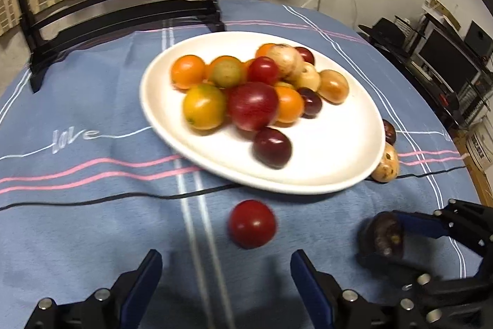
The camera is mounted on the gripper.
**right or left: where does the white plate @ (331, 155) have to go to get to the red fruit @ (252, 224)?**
left

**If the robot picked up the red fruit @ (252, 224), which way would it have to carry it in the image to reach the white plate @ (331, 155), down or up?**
up

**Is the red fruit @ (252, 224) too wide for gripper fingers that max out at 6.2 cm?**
no

